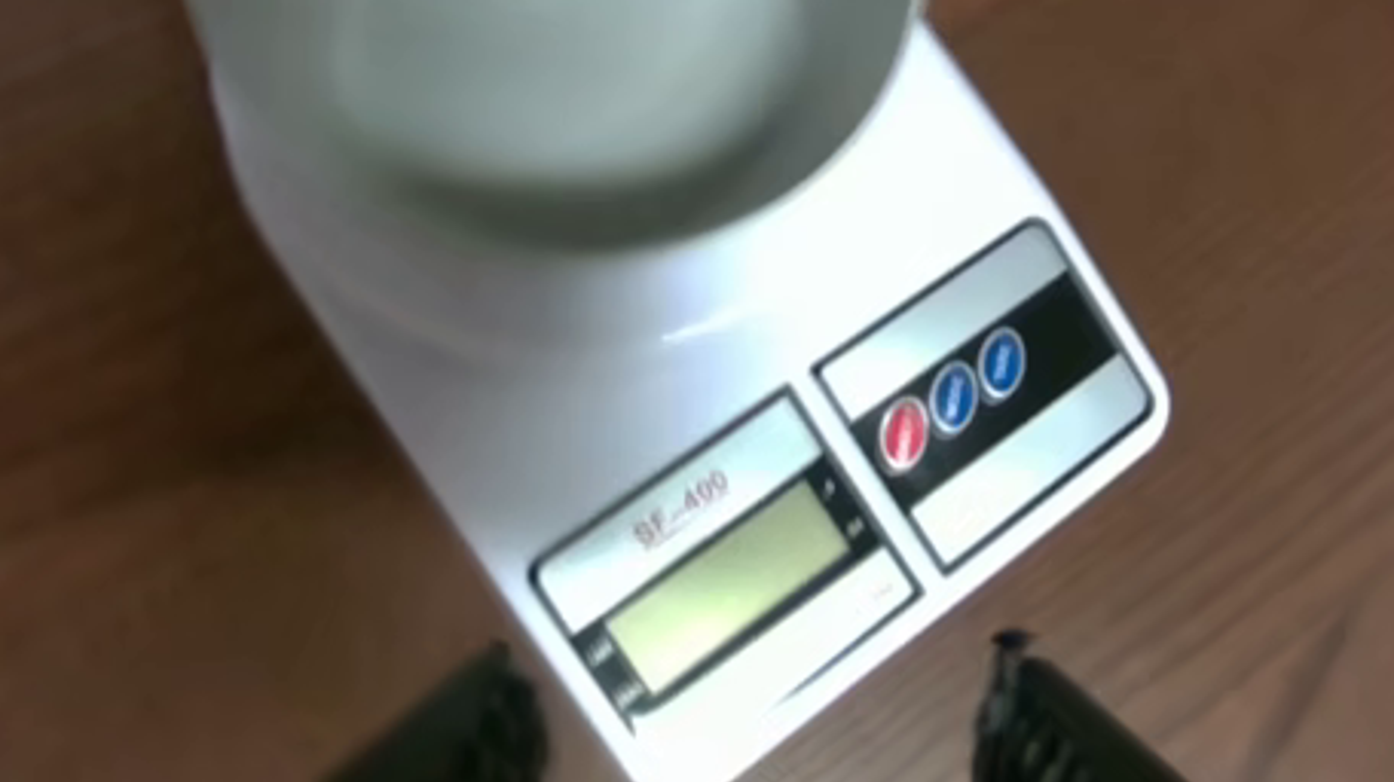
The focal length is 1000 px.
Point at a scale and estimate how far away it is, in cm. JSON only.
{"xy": [753, 426], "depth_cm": 21.5}
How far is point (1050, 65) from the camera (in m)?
0.27
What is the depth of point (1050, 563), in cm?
24.1
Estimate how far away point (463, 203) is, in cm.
18.8
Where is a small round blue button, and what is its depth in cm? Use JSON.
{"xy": [998, 358], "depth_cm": 22.9}
